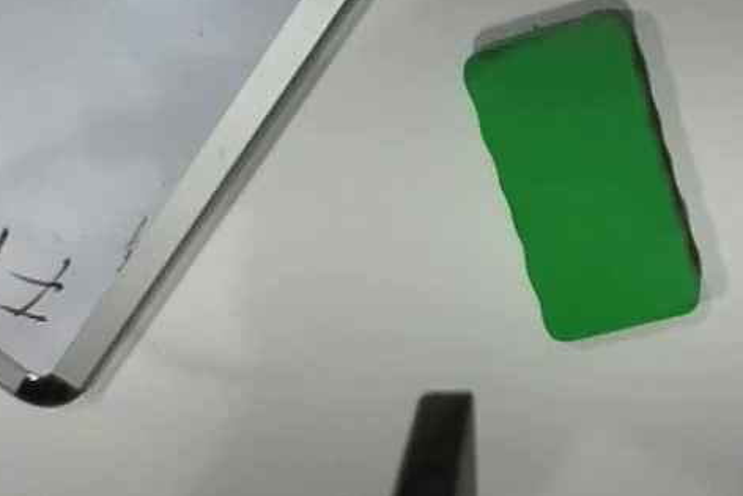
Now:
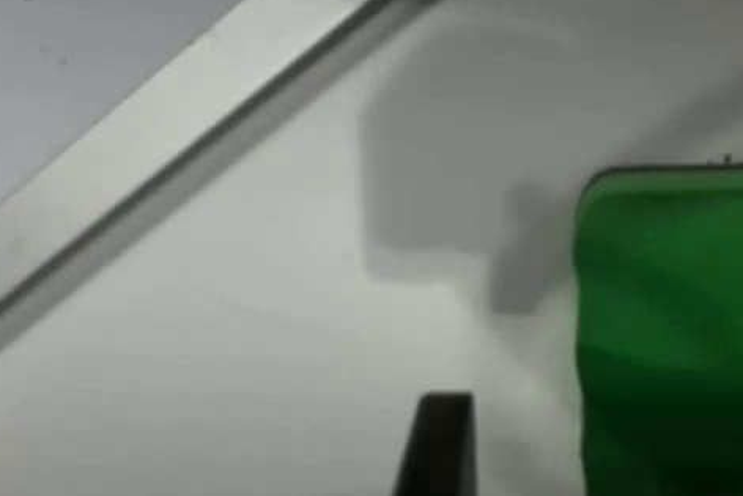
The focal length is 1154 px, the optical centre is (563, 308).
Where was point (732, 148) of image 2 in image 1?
[532, 21]
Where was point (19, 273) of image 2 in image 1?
[224, 168]
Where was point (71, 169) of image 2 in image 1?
[236, 111]
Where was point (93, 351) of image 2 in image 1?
[266, 203]
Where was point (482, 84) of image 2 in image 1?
[409, 22]
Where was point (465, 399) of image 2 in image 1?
on the gripper
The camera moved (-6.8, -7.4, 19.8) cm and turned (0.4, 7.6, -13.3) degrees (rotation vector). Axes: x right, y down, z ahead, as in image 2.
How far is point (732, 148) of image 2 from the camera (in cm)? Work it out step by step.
Same point in image 1: (532, 21)
Lens distortion: small
With the camera's turn undone = (532, 21) rotated by (-0.4, -7.6, 13.3) degrees = (446, 10)
Parallax in x = 446 - 732 = -286 px
Pixels from centre = 446 - 563 = -117 px
Depth = (focal length × move right - pixels from centre × move ahead) / parallax = (1154 × (-6.8) - (-117) × 19.8) / (-286) = (-7847.2 - (-2316.6)) / (-286) = -5530.6 / (-286) = 19.3 cm
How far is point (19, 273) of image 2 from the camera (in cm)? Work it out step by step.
Same point in image 1: (224, 168)
Lens distortion: small
With the camera's turn undone = (224, 168) rotated by (-0.4, -7.6, 13.3) degrees = (95, 74)
Parallax in y = 74 - 273 = -199 px
Pixels from centre = 74 - 308 = -234 px
Depth = (focal length × move down - pixels from centre × move ahead) / parallax = (1154 × (-7.4) - (-234) × 19.8) / (-199) = (-8539.6 - (-4633.2)) / (-199) = -3906.4 / (-199) = 19.6 cm
